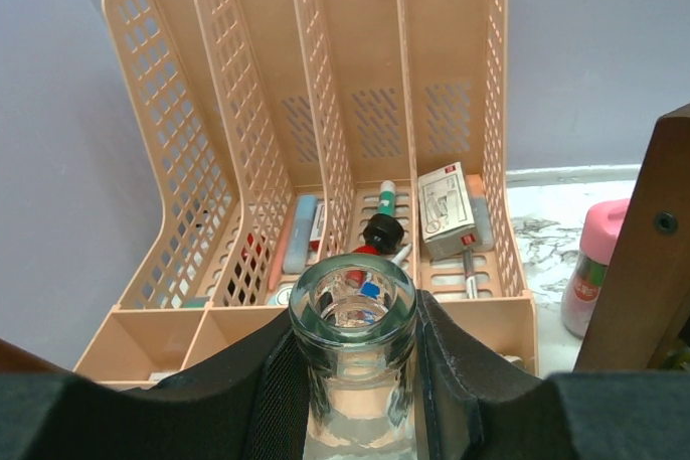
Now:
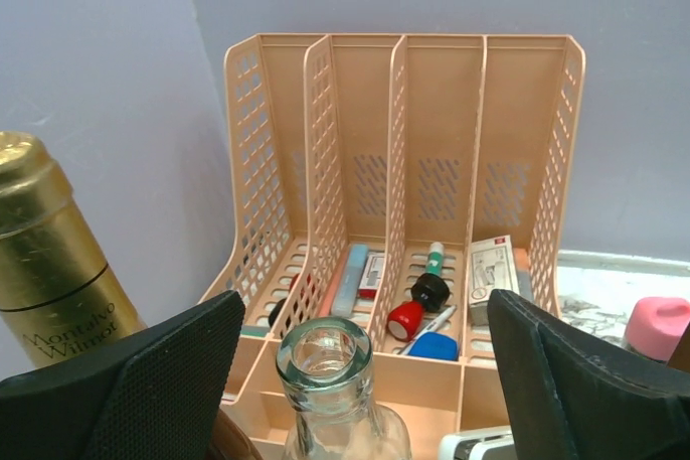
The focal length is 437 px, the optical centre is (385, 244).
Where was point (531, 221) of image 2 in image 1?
[481, 144]
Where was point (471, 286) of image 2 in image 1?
[423, 220]
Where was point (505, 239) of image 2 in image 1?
[455, 166]
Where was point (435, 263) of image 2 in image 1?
[386, 203]
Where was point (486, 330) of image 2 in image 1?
[444, 265]
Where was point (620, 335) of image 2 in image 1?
[578, 248]
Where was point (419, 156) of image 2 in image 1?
[352, 89]
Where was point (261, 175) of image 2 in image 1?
[181, 135]
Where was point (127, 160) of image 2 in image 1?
[14, 137]
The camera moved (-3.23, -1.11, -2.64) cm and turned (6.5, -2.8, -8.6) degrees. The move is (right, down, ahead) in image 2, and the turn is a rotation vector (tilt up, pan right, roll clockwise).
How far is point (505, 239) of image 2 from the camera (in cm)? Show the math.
Match in image 1: (455, 166)
Lens distortion: small
Without the rotation = (455, 166) rotated by (-6.5, 2.8, 8.6) degrees = (483, 229)
Disparity in x = 483 - 505 = -22 px
Pixels from centre = 483 - 385 = 98 px
Depth = (focal length × move right - pixels from centre × move ahead) / disparity = (437 × (-3.23) - 98 × (-2.64)) / (-22) = (-1411.51 - (-258.72)) / (-22) = -1152.79 / (-22) = 52.4 cm
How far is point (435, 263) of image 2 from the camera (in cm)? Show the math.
Match in image 1: (386, 203)
Lens distortion: small
Without the rotation = (386, 203) rotated by (-6.5, 2.8, 8.6) degrees = (410, 255)
Disparity in x = 410 - 435 = -25 px
Pixels from centre = 410 - 385 = 25 px
Depth = (focal length × move right - pixels from centre × move ahead) / disparity = (437 × (-3.23) - 25 × (-2.64)) / (-25) = (-1411.51 - (-66)) / (-25) = -1345.51 / (-25) = 53.8 cm
